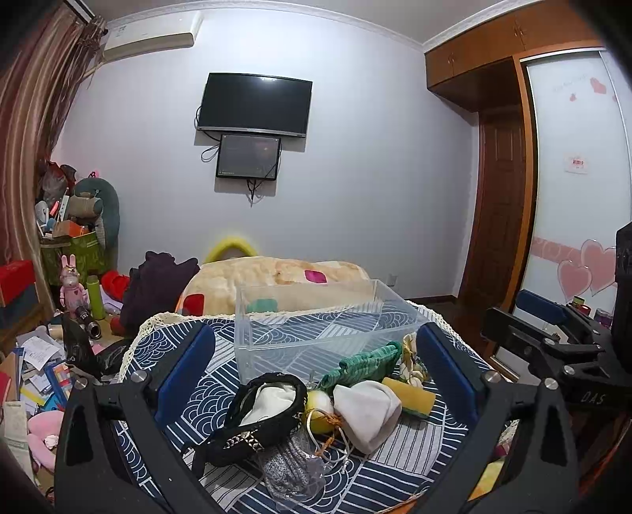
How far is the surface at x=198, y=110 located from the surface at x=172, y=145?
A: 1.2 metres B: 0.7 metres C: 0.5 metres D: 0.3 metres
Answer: D
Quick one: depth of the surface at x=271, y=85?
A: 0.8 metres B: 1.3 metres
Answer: B
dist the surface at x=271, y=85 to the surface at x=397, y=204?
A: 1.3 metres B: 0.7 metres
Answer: A
